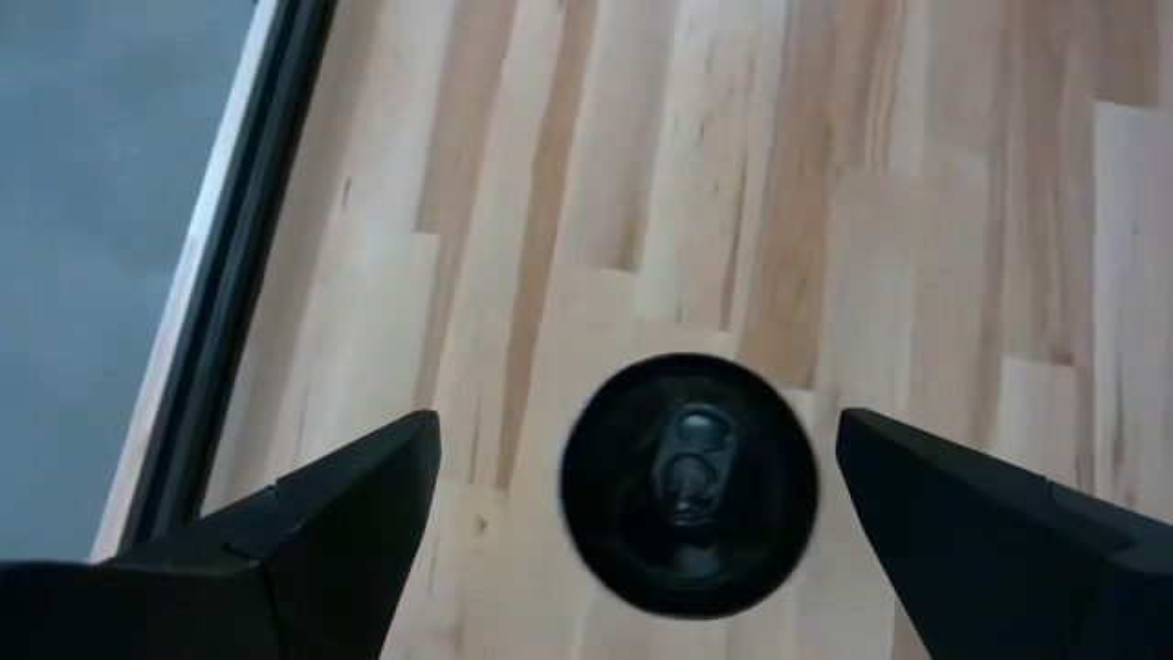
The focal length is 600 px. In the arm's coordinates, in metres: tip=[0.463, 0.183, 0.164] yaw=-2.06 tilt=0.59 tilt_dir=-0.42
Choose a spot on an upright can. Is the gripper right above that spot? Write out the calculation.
Upright can: at (688, 484)
Going straight down, the gripper lands at: (643, 442)
Offset right in the picture ≈ 0.009 m
Offset up in the picture ≈ -0.009 m
Picture right, in the arm's axes = (cos(yaw), sin(yaw)) = (cos(-2.06), sin(-2.06)) = (-0.470, -0.883)
Picture up, in the arm's axes = (-sin(yaw), cos(yaw)) = (0.883, -0.470)
Move = offset right · picture right + offset up · picture up = 0.009 · (-0.470, -0.883) + (-0.009) · (0.883, -0.470) = (-0.012, -0.004) m
New position = tip + move = (0.463, 0.183) + (-0.012, -0.004) = (0.451, 0.179) m
Length of the move = √((-0.012)² + (-0.004)²) = 0.013 m
Lined up (within 0.02 m)? 0.013 < 0.02, so yes
